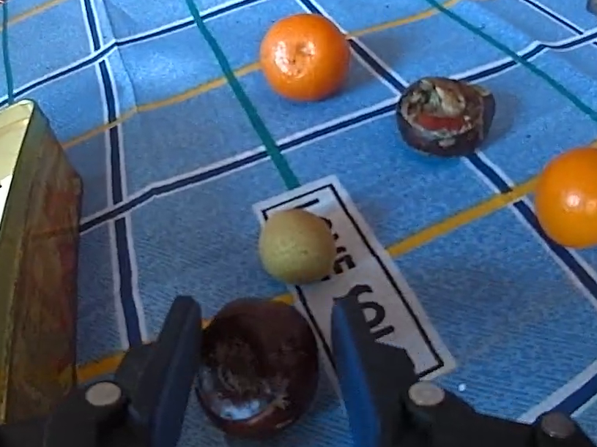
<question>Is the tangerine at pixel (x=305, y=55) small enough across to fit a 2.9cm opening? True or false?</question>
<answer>False.</answer>
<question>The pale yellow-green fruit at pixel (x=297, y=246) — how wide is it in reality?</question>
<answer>2.5cm.</answer>
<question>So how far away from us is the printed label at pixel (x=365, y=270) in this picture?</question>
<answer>15.3cm.</answer>
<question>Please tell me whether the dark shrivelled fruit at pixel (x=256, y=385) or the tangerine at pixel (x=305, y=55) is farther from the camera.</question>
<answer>The tangerine.</answer>
